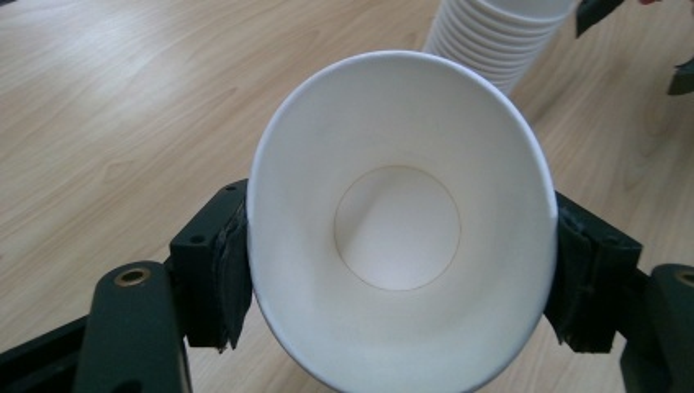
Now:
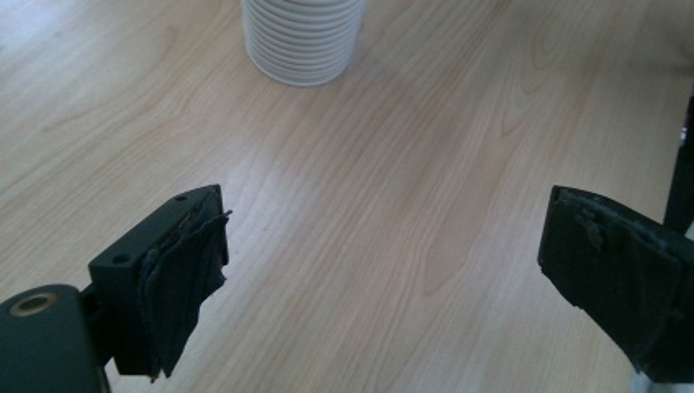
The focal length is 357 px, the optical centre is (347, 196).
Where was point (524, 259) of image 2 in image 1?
hidden
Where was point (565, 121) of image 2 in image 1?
[683, 183]
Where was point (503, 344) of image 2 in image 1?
hidden
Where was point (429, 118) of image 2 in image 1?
[560, 169]
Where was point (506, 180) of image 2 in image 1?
[633, 229]
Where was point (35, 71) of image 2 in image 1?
[257, 106]
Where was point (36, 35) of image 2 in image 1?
[258, 80]
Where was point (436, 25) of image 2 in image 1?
[558, 93]
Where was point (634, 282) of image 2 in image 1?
on the gripper
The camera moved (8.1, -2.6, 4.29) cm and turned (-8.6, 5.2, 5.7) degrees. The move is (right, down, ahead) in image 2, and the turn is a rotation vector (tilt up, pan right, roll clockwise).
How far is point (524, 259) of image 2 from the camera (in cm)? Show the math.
Match in image 1: hidden, so can't triangulate
Depth by eye ≈ 21.7 cm
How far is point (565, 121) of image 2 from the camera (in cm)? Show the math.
Match in image 1: (683, 183)
Lens distortion: small
Corrected for the turn = (683, 183) rotated by (8.6, -5.2, -5.7) degrees = (628, 101)
Shift in x = 628 - 565 = 63 px
Pixels from centre = 628 - 347 = 281 px
Depth = (focal length · move right - pixels from centre · move ahead) / shift = (357 · 8.1 - 281 · 4.29) / 63 = (2891.7 - 1205.49) / 63 = 1686.21 / 63 = 26.8 cm
